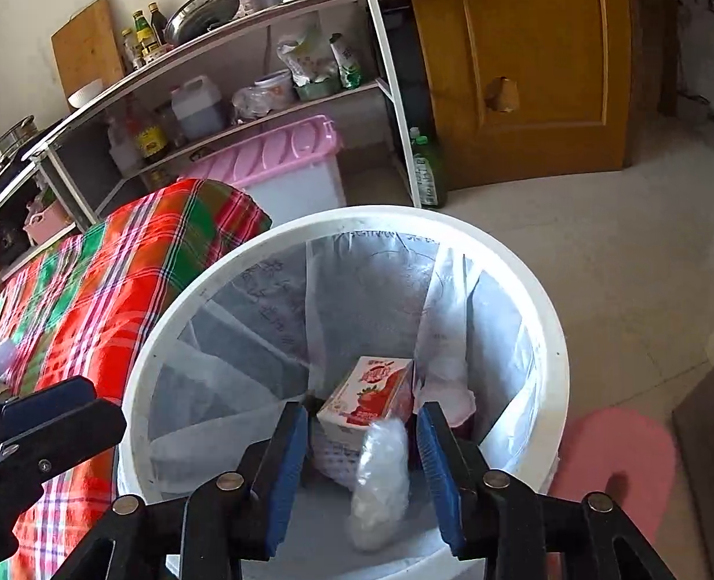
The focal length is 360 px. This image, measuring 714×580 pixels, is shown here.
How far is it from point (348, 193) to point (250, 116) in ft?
1.458

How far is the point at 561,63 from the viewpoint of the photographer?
2.692 ft

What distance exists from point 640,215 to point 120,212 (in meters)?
1.367

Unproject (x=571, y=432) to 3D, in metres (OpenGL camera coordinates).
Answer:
(0.301, -0.192, -0.404)

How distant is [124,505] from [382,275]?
22.3 centimetres

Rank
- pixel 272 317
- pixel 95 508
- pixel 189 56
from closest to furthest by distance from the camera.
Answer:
1. pixel 95 508
2. pixel 272 317
3. pixel 189 56

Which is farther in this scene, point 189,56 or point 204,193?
point 189,56

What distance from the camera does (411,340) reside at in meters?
0.270

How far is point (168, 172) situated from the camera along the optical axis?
3.876ft

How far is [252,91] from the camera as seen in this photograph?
0.995 m

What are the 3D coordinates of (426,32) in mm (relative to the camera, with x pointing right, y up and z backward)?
(189, 727, -796)

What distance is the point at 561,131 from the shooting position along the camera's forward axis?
3.253 ft

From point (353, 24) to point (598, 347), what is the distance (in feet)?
3.952

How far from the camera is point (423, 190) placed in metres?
1.041

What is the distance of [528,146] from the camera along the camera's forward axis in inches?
40.79

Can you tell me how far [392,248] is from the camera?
24.6 cm

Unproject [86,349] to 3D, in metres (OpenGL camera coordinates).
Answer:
(-0.216, -0.041, -0.222)

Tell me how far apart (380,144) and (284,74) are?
46.5 centimetres

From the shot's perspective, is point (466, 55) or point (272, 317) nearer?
point (272, 317)

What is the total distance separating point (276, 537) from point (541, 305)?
0.475ft

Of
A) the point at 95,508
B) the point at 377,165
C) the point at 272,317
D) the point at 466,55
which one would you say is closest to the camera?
the point at 95,508

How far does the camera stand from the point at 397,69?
37.43 inches

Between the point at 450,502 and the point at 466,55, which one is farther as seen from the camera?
the point at 466,55
